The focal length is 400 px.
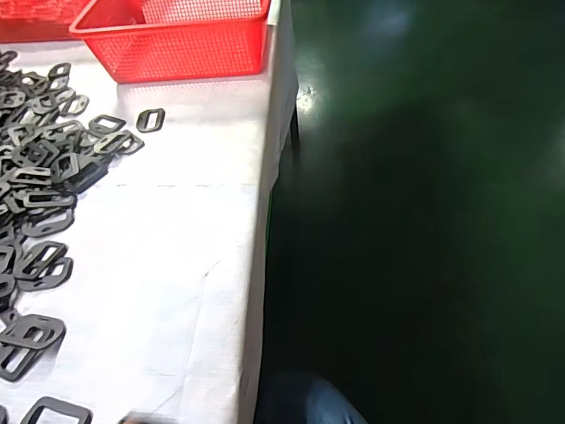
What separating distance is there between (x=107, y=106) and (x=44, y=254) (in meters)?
0.347

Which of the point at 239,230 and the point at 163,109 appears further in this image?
the point at 163,109

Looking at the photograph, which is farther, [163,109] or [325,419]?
[163,109]

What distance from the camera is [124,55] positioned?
799mm

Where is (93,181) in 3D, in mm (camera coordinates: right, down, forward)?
(-286, -47, 611)

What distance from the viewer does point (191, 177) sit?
2.012ft

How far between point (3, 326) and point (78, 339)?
90 mm

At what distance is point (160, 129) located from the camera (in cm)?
68.5

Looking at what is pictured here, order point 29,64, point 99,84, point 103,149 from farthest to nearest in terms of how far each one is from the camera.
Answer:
1. point 29,64
2. point 99,84
3. point 103,149

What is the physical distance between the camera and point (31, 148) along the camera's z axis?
66.8 cm

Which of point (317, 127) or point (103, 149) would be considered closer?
point (103, 149)

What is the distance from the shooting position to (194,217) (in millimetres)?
541

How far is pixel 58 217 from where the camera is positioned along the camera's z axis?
56.6cm

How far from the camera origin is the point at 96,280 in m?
0.489

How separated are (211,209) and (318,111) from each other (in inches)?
65.27

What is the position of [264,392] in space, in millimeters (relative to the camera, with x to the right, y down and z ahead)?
(-21, 204, 451)

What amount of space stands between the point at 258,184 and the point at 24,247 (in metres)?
0.313

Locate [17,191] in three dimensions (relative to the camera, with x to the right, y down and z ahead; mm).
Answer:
(-381, -30, 585)

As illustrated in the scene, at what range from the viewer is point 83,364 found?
16.53 inches

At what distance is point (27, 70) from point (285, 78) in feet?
2.296

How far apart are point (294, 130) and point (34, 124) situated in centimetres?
111.3

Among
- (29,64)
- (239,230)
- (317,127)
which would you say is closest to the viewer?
(239,230)

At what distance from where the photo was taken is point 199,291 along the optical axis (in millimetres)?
463
